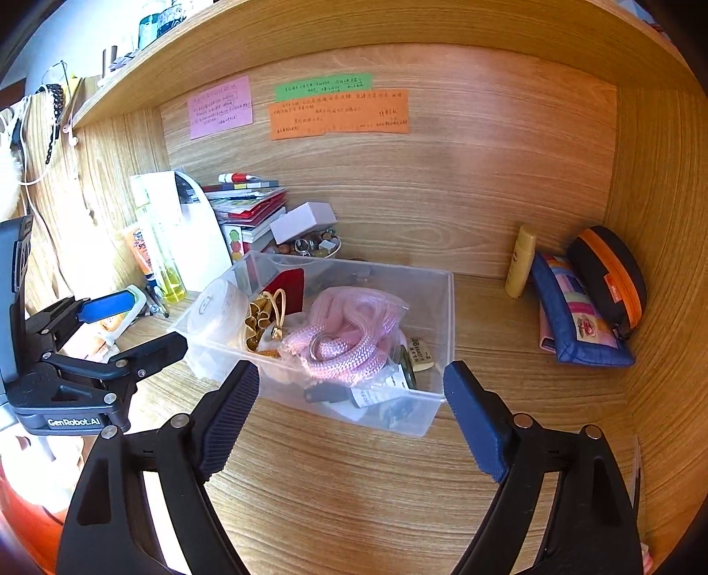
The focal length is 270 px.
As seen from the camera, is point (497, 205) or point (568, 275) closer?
point (568, 275)

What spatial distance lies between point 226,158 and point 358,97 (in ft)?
0.82

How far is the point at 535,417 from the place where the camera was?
0.20m

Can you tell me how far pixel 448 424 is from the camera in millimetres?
215

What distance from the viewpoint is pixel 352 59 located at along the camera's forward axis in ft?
0.87

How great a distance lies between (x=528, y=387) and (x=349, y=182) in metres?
0.35

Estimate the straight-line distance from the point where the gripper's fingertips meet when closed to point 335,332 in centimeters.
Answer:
5.8

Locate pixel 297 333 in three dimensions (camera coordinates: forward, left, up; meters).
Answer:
(0.181, 0.035, -0.026)

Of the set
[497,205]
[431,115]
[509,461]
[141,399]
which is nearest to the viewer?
[509,461]

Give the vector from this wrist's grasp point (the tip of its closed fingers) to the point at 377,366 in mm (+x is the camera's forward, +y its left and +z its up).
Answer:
(41, -16, -10)

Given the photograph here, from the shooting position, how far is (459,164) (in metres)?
0.32

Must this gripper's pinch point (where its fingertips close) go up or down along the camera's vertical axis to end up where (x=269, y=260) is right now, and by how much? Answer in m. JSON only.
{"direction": "up", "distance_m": 0.081}

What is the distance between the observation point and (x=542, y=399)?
0.704 feet

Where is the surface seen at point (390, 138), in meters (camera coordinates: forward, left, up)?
(0.325, -0.054, 0.211)

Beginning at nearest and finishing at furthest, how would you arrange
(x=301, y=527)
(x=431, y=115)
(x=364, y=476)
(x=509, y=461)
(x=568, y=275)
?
(x=509, y=461) < (x=301, y=527) < (x=364, y=476) < (x=568, y=275) < (x=431, y=115)

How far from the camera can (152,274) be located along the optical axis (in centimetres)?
41.5

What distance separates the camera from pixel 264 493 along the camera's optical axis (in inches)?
6.72

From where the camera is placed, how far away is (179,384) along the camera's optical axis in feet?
0.86

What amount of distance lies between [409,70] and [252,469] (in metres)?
0.47

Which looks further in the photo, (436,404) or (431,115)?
(431,115)

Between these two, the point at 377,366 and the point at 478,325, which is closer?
the point at 377,366

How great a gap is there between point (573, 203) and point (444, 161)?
0.21 m

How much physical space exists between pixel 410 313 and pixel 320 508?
0.24 meters

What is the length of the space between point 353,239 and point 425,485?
0.35 meters

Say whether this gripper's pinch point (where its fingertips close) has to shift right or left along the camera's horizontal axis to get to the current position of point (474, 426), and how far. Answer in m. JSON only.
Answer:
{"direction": "right", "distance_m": 0.040}

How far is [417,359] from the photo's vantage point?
0.914ft

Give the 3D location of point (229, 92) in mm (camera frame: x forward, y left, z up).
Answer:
(324, 197, 329)
